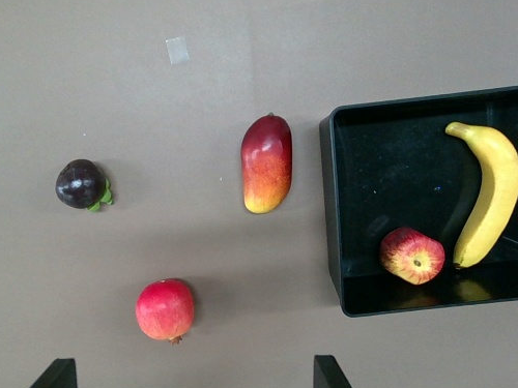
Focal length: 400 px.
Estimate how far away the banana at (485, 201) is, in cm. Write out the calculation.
Actual span ≈ 15.9 cm
Edge pixels: (481, 127), (488, 251)
Span in pixels = √((488 - 481)² + (251 - 127)²) = 124 px
Depth = focal length · actual span / span in pixels = 400 · 15.9 / 124 = 51.3 cm
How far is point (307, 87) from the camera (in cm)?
51.2
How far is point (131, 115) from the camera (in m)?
0.521
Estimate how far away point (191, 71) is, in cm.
50.9
